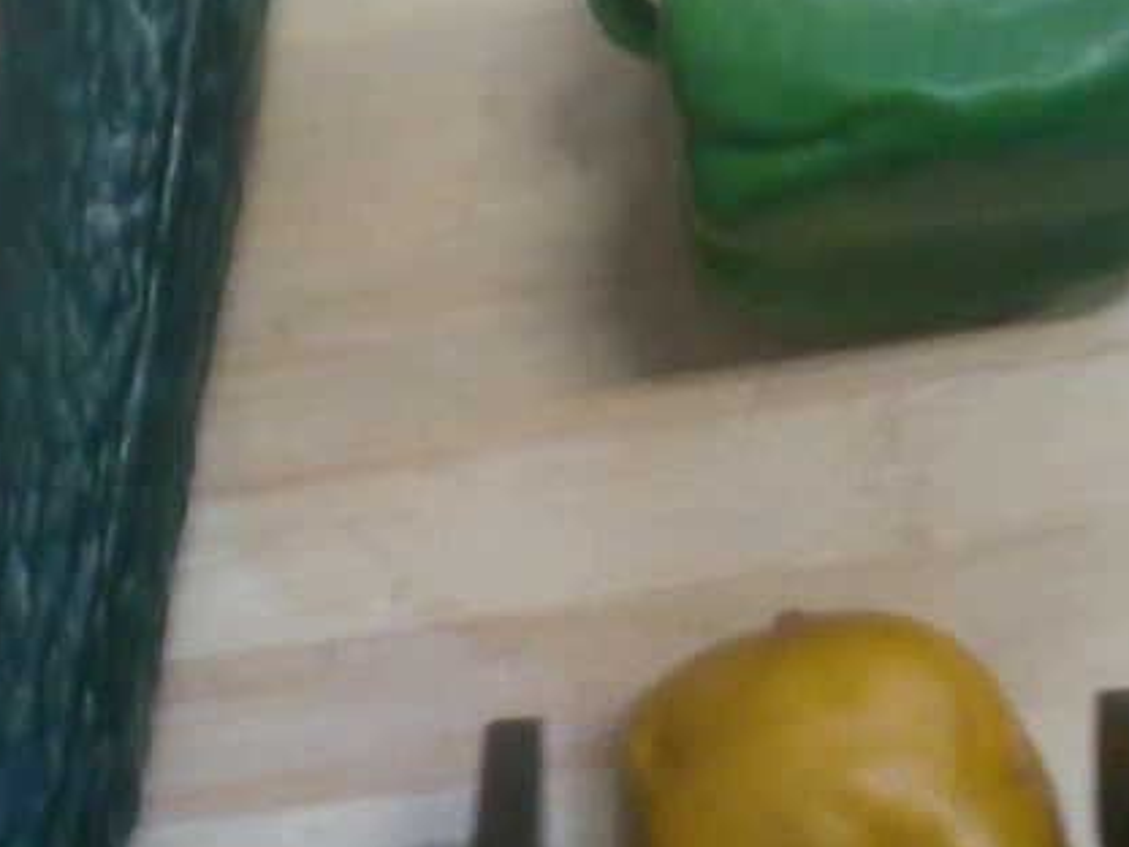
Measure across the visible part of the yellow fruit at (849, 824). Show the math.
Actual span ≈ 4.7 cm
Opposite edges: (639, 832), (1056, 817)
Apparent span = sqrt((1056 - 639)^2 + (832 - 817)^2) = 417 px
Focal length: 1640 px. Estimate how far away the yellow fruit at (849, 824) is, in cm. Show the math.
Distance = focal length * actual span / apparent span = 1640 * 4.7 / 417 = 18.5 cm
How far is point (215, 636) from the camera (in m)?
0.251
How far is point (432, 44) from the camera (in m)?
0.258
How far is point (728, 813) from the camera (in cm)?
18.5
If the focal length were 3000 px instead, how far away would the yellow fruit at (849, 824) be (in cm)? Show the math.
Distance = focal length * actual span / apparent span = 3000 * 4.7 / 417 = 33.8 cm
